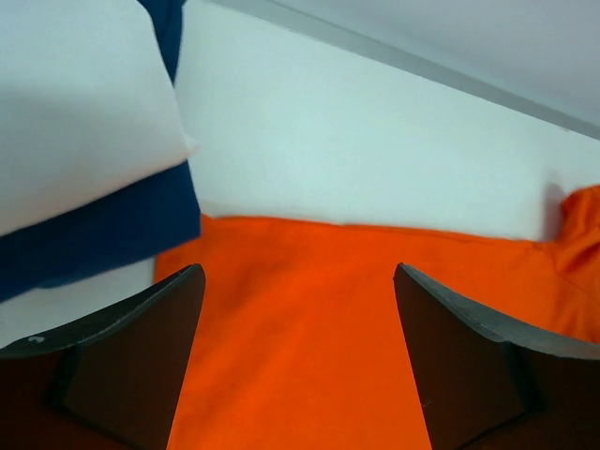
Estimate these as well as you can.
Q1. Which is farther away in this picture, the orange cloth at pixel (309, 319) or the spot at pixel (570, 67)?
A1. That's the spot at pixel (570, 67).

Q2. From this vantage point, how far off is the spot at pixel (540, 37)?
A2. 33.2 centimeters.

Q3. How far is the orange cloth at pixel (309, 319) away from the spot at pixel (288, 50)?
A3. I'd say 20.5 centimeters.

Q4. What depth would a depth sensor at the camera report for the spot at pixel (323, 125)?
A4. Depth: 28.9 centimeters.

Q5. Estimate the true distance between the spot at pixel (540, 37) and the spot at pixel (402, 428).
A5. Roughly 36.3 centimeters.

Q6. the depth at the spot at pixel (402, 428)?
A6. 28.9 centimeters or so.

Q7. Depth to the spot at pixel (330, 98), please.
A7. Estimated at 29.4 centimeters.

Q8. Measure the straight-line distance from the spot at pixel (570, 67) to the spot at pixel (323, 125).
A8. My estimate is 28.0 centimeters.

